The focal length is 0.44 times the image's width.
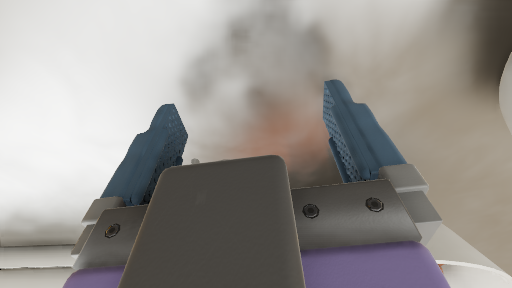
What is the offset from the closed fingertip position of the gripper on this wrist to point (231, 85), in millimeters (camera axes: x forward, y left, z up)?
(10, 14, 19)

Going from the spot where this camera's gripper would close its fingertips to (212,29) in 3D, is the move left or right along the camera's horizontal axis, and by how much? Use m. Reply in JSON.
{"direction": "left", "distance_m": 0.023}

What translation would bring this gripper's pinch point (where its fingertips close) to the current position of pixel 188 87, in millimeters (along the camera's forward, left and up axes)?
(10, 44, 18)

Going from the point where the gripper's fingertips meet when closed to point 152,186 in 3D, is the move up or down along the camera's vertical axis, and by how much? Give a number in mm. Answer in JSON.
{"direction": "down", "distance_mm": 43}

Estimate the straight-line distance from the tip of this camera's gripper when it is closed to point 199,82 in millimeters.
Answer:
42

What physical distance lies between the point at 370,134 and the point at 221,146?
0.429 ft

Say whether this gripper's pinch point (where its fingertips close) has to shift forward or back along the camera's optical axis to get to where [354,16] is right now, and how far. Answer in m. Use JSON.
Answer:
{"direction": "back", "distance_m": 0.019}

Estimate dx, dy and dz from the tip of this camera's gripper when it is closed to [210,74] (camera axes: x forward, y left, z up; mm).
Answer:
(4, 27, 25)

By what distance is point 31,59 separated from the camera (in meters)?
0.152

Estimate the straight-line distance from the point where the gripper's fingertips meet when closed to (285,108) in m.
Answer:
0.035

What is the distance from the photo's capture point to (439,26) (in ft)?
0.467

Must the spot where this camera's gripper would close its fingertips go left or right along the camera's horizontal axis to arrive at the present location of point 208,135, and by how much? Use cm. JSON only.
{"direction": "left", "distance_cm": 3.6}

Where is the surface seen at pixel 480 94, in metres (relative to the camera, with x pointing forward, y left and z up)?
(0.174, -0.166, 0.037)

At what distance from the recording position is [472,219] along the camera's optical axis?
0.295m

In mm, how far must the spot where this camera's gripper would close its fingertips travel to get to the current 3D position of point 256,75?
25

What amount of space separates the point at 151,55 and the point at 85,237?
0.112 metres

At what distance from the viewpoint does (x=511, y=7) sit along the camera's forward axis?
13.6 centimetres

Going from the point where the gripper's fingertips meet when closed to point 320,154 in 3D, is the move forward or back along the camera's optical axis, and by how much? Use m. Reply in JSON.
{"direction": "forward", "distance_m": 0.057}

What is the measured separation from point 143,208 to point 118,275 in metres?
0.021

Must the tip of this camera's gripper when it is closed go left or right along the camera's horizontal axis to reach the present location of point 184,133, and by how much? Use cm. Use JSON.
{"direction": "left", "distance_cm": 4.6}
